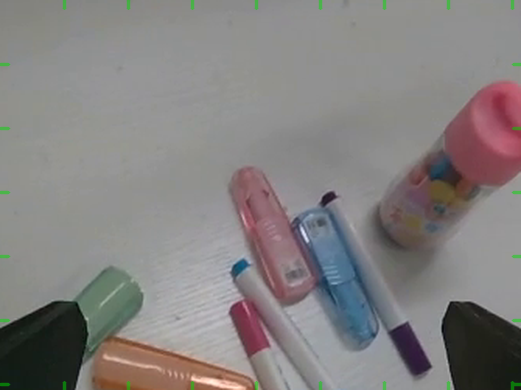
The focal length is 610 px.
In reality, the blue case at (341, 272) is 2.4 cm wide.
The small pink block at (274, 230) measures 2.7 cm across.
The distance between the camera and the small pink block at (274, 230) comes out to 35.6 cm.
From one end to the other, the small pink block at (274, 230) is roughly 8.7 cm.
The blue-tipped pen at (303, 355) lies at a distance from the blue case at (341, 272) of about 5.3 cm.
